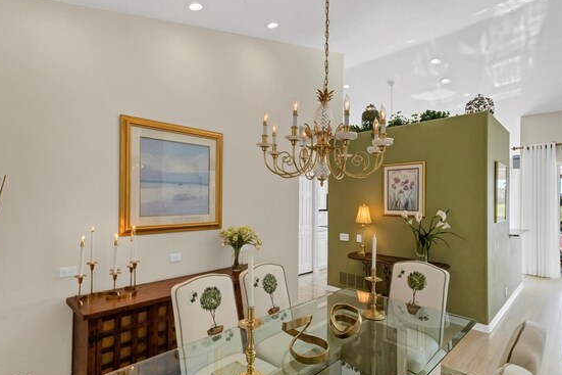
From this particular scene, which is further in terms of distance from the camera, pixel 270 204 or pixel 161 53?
pixel 270 204

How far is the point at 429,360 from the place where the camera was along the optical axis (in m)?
1.70

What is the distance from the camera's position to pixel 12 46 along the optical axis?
2200mm

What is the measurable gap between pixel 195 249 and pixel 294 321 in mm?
1365

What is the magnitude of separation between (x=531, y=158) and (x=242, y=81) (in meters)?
6.10

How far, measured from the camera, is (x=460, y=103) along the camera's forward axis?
5.73 meters

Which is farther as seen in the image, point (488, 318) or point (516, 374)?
point (488, 318)

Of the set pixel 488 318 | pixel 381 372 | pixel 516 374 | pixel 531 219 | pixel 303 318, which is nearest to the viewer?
pixel 516 374

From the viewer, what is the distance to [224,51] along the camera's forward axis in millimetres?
3392

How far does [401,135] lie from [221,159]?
8.19ft

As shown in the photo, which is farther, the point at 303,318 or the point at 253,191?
the point at 253,191

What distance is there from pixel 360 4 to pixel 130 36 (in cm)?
212

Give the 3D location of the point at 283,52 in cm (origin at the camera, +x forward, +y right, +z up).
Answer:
(390, 2, 168)

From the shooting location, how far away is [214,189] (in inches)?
129

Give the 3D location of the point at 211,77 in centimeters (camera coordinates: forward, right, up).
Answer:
(330, -73, 116)

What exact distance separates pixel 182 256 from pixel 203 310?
3.35 ft

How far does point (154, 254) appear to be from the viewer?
9.27 ft

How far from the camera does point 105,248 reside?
255cm

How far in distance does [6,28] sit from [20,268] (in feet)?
5.53

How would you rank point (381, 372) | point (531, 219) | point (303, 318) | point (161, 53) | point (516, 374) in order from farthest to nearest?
point (531, 219), point (161, 53), point (303, 318), point (381, 372), point (516, 374)

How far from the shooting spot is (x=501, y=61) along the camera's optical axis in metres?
4.25

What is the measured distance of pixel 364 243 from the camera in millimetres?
4519

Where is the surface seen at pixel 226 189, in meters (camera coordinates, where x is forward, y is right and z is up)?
(3.39, -0.59, -0.03)
